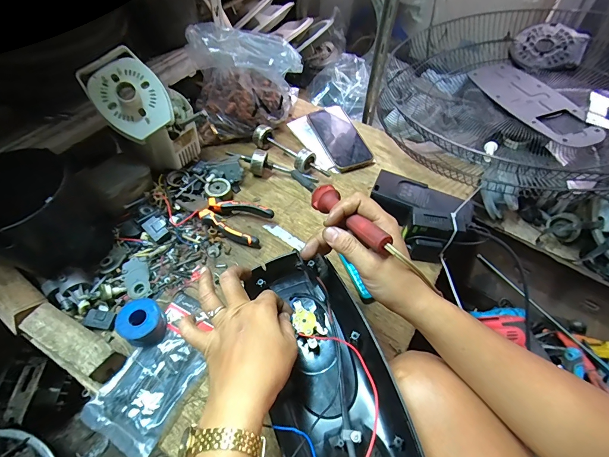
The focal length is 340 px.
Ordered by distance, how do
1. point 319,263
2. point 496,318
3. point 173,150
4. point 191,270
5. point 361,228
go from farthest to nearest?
point 496,318
point 173,150
point 191,270
point 319,263
point 361,228

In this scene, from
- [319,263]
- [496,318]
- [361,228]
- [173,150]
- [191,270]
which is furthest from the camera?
[496,318]

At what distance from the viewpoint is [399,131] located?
2.275ft

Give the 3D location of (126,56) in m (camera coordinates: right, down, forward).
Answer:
(-0.271, -0.261, 0.514)

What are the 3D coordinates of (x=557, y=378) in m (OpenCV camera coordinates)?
(0.221, 0.131, 0.296)

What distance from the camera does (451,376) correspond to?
33.2 cm

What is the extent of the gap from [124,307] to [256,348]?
255 millimetres

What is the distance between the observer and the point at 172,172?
1.976 feet

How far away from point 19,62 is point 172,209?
322 millimetres

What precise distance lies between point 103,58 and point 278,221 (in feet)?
1.173

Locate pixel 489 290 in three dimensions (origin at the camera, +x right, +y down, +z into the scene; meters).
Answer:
(0.399, 0.134, 0.730)

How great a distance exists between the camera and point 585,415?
10.98 inches

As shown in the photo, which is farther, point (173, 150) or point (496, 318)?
point (496, 318)

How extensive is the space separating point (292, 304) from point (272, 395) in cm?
12.9

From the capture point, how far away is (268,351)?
0.282 m

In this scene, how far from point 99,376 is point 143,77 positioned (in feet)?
1.377

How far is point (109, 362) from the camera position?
0.405 m

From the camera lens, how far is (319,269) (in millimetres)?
411

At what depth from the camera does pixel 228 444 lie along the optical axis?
0.224 m

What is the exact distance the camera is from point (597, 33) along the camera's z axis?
2.390 feet

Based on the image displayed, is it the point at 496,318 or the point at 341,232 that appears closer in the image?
the point at 341,232

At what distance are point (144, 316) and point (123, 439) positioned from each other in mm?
134
